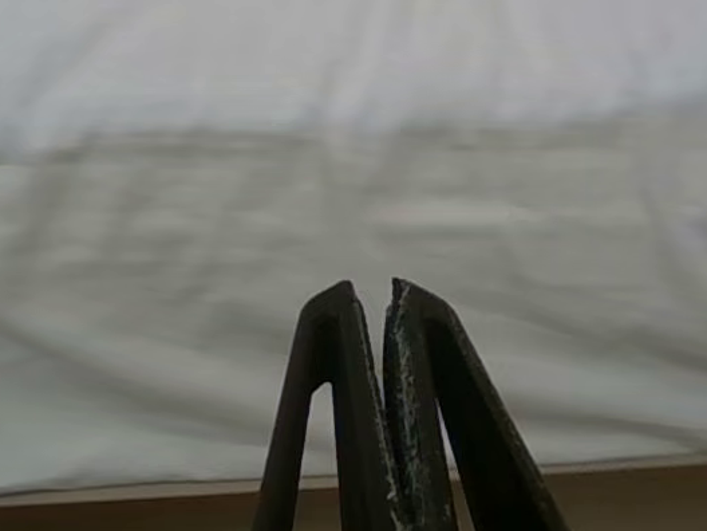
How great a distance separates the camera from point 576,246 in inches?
17.49

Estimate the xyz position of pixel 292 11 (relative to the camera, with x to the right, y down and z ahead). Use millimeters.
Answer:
(-31, -124, 440)

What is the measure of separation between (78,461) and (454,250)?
25.1 centimetres

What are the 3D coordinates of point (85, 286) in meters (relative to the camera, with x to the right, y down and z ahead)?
(-0.139, 0.011, 0.443)

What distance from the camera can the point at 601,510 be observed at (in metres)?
0.79

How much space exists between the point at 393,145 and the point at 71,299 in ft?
0.60

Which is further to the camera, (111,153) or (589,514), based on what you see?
(589,514)

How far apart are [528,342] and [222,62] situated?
21.5 centimetres

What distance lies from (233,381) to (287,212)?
0.11 m

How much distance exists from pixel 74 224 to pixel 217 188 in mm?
74

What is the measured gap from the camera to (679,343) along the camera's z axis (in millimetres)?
476

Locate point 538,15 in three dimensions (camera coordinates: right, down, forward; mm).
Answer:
(90, -122, 444)

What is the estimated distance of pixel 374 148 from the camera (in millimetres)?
420

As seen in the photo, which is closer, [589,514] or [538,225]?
[538,225]

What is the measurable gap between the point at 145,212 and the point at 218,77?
0.244 feet

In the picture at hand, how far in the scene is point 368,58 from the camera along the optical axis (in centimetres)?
42.7

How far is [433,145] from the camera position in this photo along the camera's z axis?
42.2cm

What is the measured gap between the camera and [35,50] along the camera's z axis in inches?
16.46

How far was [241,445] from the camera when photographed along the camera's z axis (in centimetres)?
50.2

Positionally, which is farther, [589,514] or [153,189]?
[589,514]

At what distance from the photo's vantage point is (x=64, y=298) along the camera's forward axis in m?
0.45
